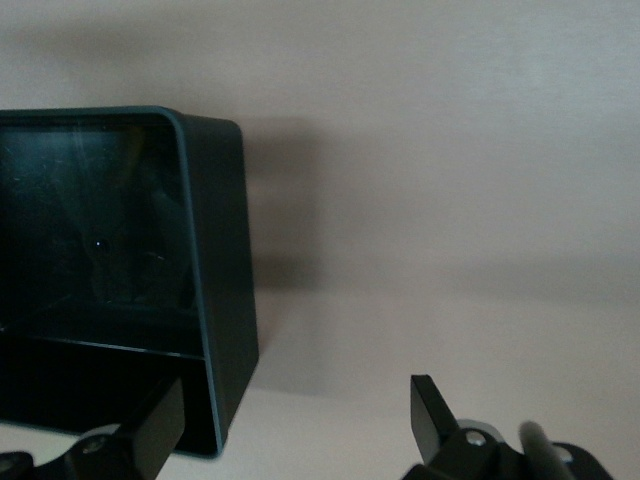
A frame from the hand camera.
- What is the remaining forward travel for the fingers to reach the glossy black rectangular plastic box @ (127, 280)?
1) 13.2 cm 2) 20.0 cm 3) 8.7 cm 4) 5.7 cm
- 2) 20.0 cm
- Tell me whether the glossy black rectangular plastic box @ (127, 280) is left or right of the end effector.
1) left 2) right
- 1) left
